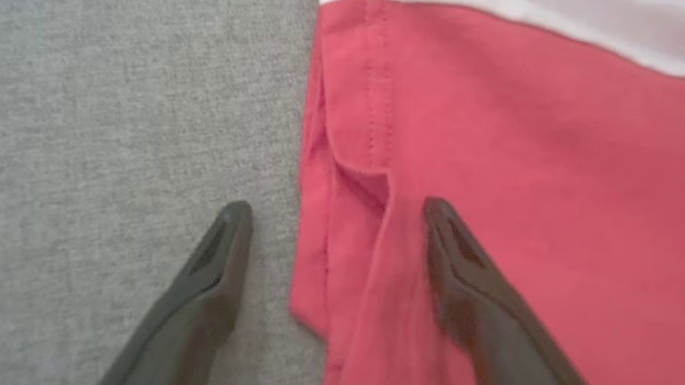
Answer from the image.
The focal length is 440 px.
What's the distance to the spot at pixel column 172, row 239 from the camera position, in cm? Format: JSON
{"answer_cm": 9.6}

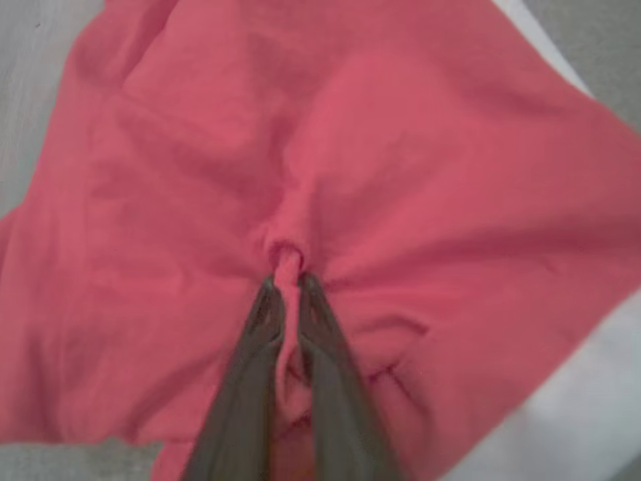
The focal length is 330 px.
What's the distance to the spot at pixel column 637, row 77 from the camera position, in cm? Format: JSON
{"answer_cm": 10.9}

